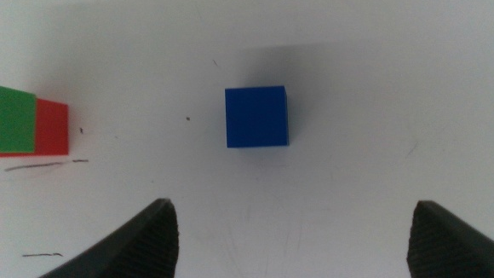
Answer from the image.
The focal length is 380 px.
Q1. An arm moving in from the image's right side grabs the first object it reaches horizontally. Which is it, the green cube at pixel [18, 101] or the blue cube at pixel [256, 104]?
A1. the blue cube

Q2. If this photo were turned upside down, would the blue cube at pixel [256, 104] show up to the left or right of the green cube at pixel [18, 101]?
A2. left

